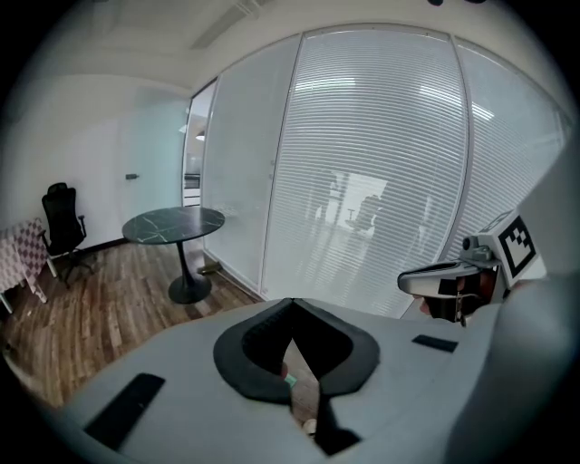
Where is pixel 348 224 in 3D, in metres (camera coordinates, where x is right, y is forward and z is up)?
(0.328, 0.749, 0.041)

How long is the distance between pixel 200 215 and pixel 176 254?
3.186 ft

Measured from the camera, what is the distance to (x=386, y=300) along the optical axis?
697 millimetres

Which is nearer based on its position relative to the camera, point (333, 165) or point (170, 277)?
point (333, 165)

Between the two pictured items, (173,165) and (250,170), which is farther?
(173,165)

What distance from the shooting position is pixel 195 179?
230.2 centimetres

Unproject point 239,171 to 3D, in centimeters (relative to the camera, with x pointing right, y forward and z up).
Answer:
(-43.4, 106.5, 50.6)

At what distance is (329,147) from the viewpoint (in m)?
0.701

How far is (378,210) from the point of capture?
25.65 inches

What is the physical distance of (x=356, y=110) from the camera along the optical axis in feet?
1.848

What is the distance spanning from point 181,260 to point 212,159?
105.5cm

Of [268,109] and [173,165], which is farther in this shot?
[173,165]

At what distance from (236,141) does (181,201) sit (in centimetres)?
165.8

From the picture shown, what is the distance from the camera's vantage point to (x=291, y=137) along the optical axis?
0.793m

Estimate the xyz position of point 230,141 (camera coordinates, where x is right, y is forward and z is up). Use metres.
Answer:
(-0.547, 1.055, 0.814)

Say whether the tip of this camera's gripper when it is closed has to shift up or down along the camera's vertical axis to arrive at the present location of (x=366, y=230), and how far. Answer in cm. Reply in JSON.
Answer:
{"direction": "up", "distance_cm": 5.8}

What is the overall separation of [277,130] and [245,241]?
3.090ft

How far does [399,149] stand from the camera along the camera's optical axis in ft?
1.706

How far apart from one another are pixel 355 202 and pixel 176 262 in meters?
1.935

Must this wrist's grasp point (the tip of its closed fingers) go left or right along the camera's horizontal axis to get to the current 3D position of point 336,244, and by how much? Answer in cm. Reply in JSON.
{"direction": "right", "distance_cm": 26.9}

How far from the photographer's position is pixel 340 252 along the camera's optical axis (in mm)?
804

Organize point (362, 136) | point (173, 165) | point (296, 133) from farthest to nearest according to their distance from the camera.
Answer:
point (173, 165)
point (296, 133)
point (362, 136)

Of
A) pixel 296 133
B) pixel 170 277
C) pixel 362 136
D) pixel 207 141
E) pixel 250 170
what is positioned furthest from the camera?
pixel 207 141

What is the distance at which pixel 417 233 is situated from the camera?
56.3cm

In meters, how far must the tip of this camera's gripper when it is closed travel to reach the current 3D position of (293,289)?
1.031

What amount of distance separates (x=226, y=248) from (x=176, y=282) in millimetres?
631

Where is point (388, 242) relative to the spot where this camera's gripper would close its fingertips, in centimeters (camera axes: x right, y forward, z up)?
(52.0, 54.3, -0.6)
